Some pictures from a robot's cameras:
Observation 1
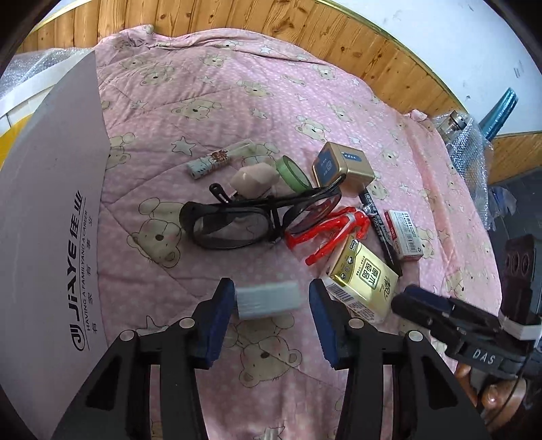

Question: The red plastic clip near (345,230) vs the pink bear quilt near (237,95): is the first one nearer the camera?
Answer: Yes.

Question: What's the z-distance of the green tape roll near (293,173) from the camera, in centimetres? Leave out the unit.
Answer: 19.4

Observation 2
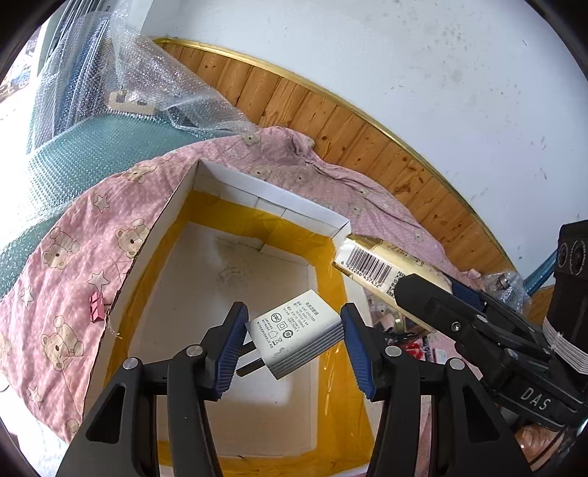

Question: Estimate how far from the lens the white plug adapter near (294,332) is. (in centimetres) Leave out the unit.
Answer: 10.3

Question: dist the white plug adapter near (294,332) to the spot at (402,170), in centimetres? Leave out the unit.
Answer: 67.9

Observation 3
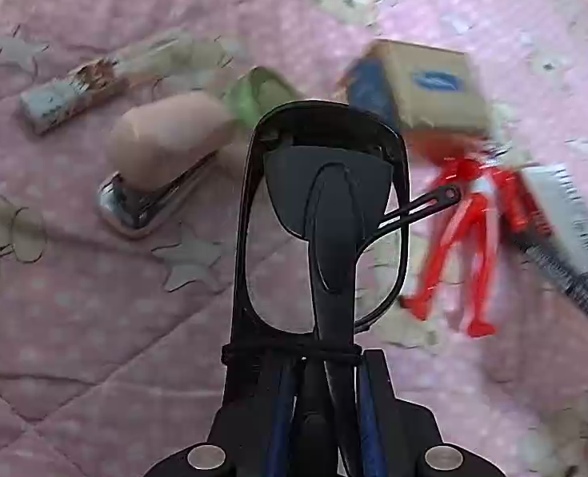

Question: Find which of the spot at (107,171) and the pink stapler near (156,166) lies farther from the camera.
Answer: spot at (107,171)

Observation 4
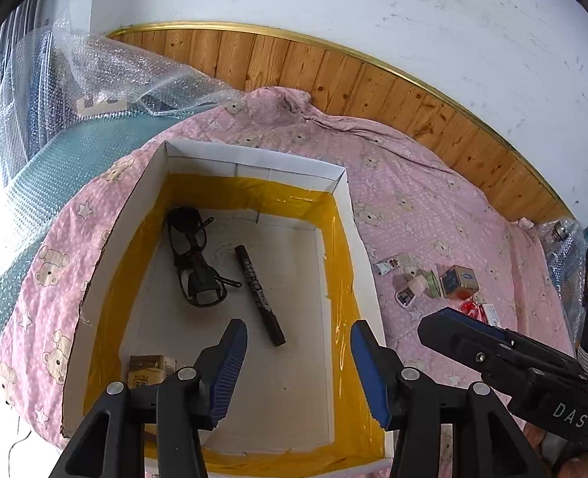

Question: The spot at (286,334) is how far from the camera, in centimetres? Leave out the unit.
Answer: 27.3

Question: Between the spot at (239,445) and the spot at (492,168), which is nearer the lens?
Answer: spot at (239,445)

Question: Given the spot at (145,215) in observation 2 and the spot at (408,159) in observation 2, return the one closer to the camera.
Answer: spot at (145,215) in observation 2

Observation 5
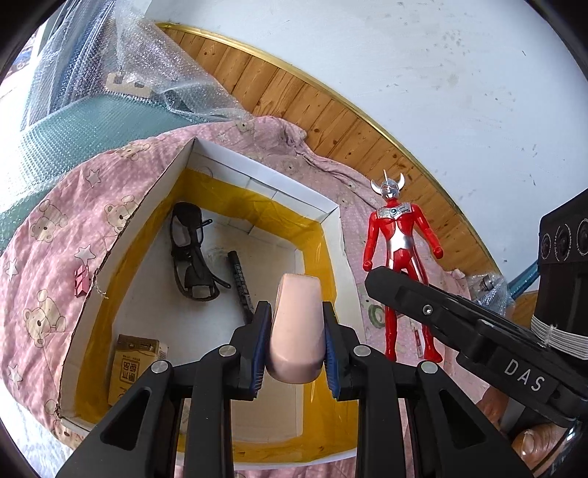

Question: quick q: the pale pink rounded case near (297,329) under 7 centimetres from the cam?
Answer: No.

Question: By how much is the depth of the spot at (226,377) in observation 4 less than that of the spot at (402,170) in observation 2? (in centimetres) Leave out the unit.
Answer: 54.0

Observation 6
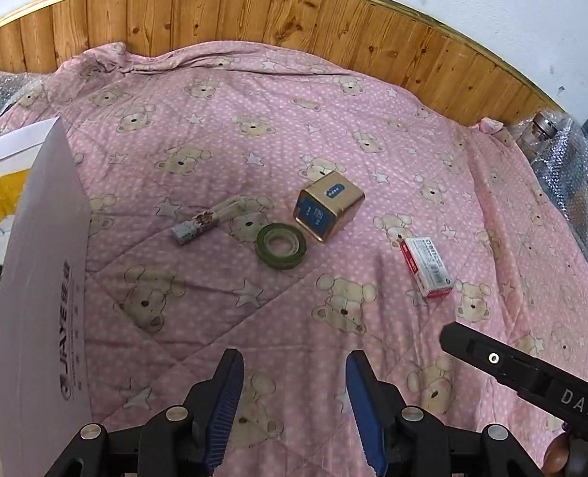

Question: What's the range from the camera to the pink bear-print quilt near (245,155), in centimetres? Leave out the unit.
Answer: 36.5

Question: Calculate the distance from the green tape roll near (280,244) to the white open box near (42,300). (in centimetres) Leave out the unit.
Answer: 21.6

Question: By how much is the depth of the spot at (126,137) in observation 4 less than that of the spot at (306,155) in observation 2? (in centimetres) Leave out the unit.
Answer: 18.4

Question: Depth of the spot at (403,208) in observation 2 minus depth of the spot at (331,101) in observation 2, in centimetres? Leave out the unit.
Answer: 15.7

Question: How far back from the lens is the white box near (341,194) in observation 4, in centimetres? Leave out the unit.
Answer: 29.2

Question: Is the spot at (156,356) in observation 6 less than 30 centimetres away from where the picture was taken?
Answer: Yes.

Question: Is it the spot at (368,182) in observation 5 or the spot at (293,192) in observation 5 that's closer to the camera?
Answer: spot at (293,192) in observation 5

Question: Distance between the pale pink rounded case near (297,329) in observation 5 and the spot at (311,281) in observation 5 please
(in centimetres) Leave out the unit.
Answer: 3.3

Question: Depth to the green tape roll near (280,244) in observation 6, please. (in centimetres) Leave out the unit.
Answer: 29.2

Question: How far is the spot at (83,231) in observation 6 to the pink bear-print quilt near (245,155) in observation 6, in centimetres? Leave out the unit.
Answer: 21.1

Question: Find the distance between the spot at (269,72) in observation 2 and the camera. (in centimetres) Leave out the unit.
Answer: 50.0

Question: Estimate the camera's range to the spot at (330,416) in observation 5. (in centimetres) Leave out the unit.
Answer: 17.9

